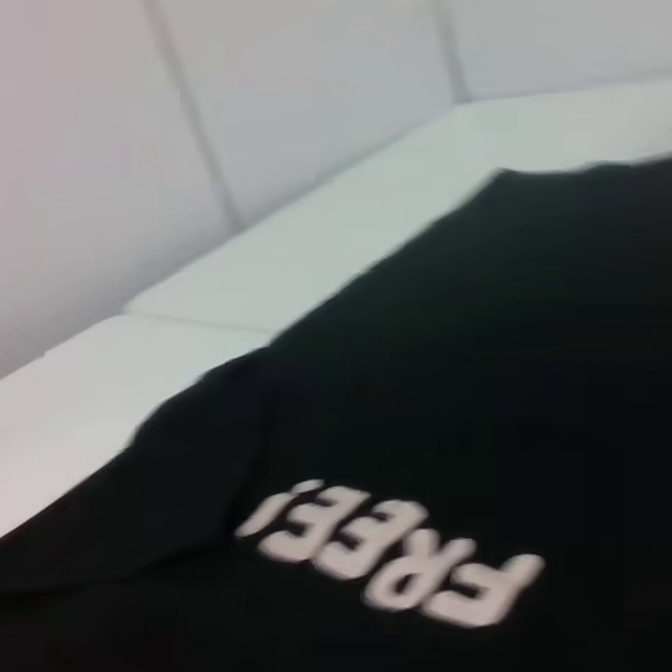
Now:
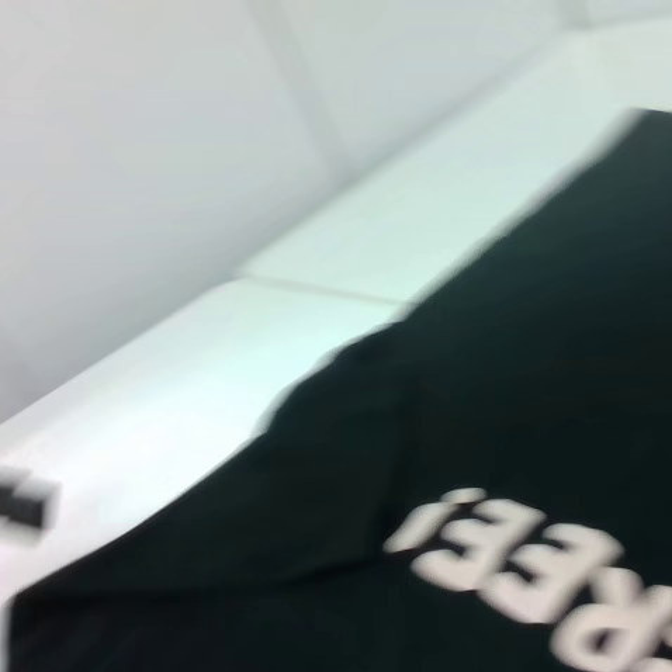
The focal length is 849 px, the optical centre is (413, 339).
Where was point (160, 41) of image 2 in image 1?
[54, 93]
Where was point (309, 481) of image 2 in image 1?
[171, 481]
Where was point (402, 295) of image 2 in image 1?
[276, 326]
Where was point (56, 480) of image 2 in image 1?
out of view
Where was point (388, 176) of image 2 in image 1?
[273, 224]
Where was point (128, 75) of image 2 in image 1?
[21, 123]
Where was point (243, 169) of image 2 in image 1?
[132, 214]
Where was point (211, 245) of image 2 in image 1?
[98, 285]
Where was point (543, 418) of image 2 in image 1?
[381, 420]
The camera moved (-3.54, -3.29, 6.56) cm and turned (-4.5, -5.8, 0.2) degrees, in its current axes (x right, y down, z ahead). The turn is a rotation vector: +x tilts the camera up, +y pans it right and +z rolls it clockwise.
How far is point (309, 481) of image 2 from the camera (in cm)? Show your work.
Match in image 1: (171, 481)
Lens distortion: small
Corrected for the turn = (171, 481) rotated by (4.5, 5.8, -0.2) degrees = (264, 411)
Disparity in y = 411 - 481 = -70 px
Pixels from centre = 411 - 339 = 72 px
Depth = (focal length * move down - pixels from centre * move ahead) / disparity = (849 * (-3.29) - 72 * 6.56) / (-70) = (-2793.21 - 472.32) / (-70) = -3265.53 / (-70) = 46.7 cm
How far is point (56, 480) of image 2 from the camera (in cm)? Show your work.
Match in image 1: out of view, so can't triangulate
Depth by eye ~ 58.6 cm
